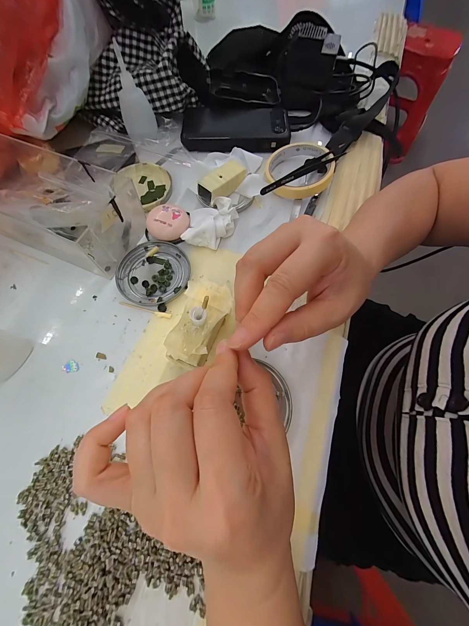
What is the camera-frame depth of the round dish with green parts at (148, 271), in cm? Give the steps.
Opposite edges: (114, 276), (190, 276)
Actual span parallel to the image plane ≈ 8.5 cm
Apparent span = 190 − 114 = 76 px
Focal length ≈ 250 px
Depth = focal length × actual span ÷ apparent span = 250 × 8.5 ÷ 76 = 28.0 cm
